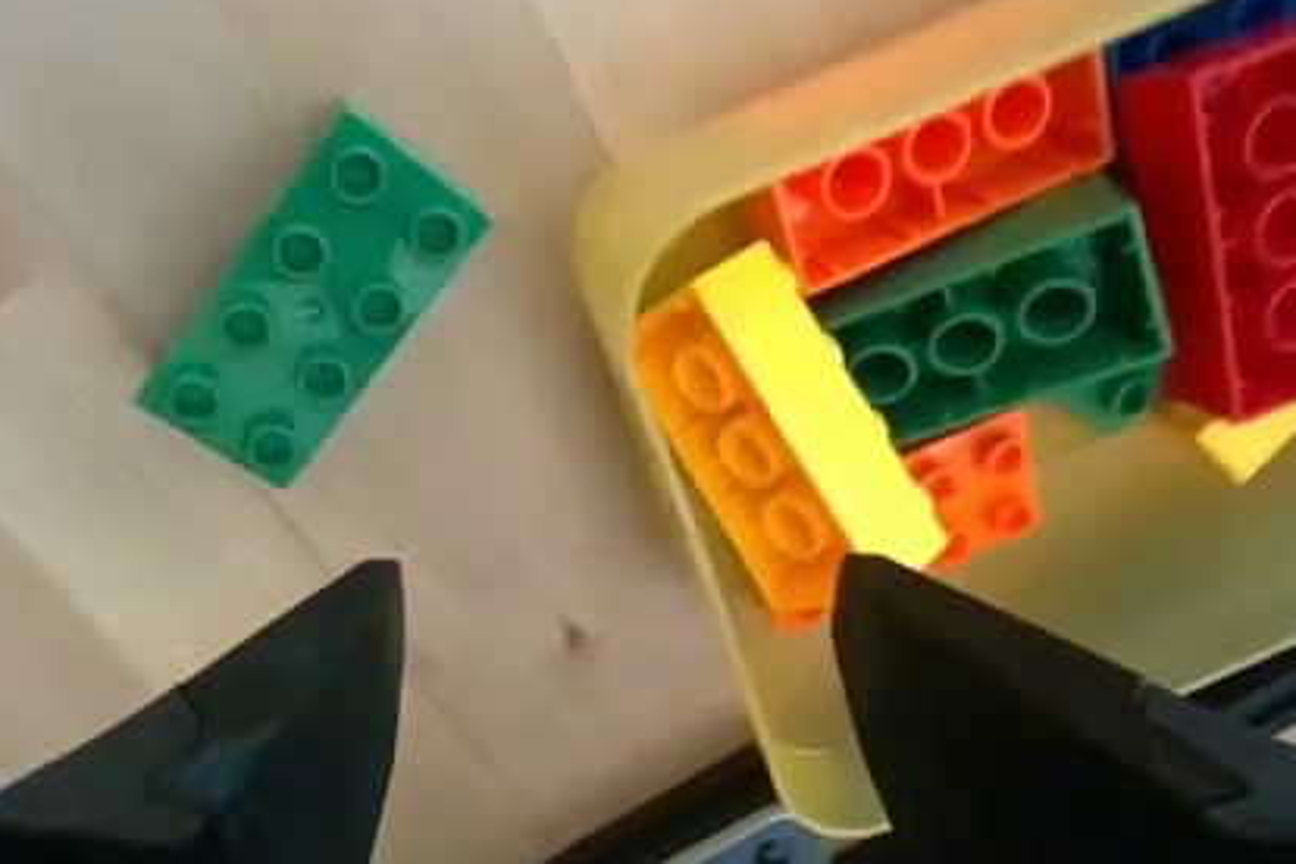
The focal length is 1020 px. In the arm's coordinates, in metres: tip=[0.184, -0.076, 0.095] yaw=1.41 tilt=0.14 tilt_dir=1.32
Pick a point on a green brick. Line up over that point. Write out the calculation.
Green brick: at (370, 233)
Spot straight below the gripper: (494, 352)
Gap right in the image ≈ -0.024 m
Gap up in the image ≈ 0.028 m
Image right, in the arm's axes = (cos(yaw), sin(yaw)) = (cos(1.41), sin(1.41)) = (0.160, 0.987)
Image up, in the arm's axes = (-sin(yaw), cos(yaw)) = (-0.987, 0.160)
Move = gap right × image right + gap up × image up = -0.024 × (0.160, 0.987) + 0.028 × (-0.987, 0.160) = (-0.031, -0.019) m
New position = tip + move = (0.184, -0.076) + (-0.031, -0.019) = (0.153, -0.095) m
Distance to move = √((-0.031)² + (-0.019)²) = 0.036 m
Already lined up (within 0.02 m)? 0.036 ≥ 0.02, so no
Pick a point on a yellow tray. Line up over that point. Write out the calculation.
Yellow tray: at (1184, 571)
Spot straight below the gripper: (494, 352)
Gap right in the image ≈ 0.146 m
Gap up in the image ≈ -0.046 m
Image right, in the arm's axes = (cos(yaw), sin(yaw)) = (cos(1.41), sin(1.41)) = (0.160, 0.987)
Image up, in the arm's axes = (-sin(yaw), cos(yaw)) = (-0.987, 0.160)
Move = gap right × image right + gap up × image up = 0.146 × (0.160, 0.987) + (-0.046) × (-0.987, 0.160) = (0.069, 0.137) m
New position = tip + move = (0.184, -0.076) + (0.069, 0.137) = (0.253, 0.061) m
Distance to move = √(0.069² + 0.137²) = 0.153 m
Already lined up (within 0.02 m)? 0.153 ≥ 0.02, so no
